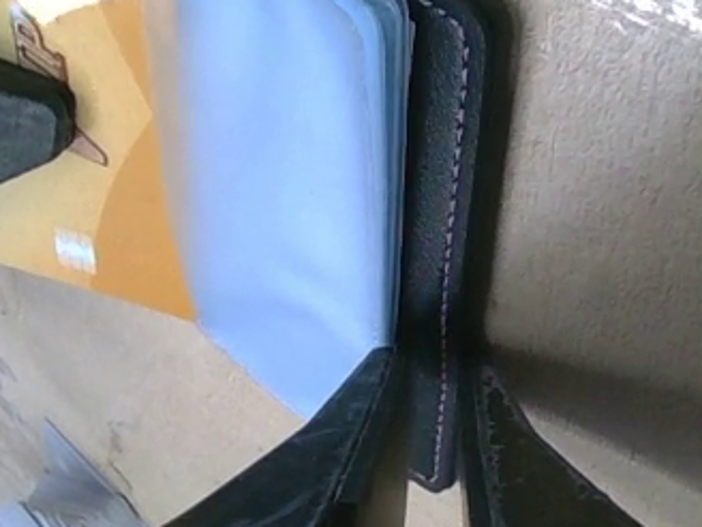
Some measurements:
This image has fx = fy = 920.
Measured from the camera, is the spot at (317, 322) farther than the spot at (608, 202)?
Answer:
Yep.
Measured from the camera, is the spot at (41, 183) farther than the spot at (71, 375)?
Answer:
Nope.
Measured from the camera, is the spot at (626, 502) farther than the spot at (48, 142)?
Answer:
Nope.
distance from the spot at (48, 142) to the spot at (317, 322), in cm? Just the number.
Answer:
5.9
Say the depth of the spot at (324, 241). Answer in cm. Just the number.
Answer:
14.0
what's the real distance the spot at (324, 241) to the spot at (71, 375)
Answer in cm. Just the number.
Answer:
19.5
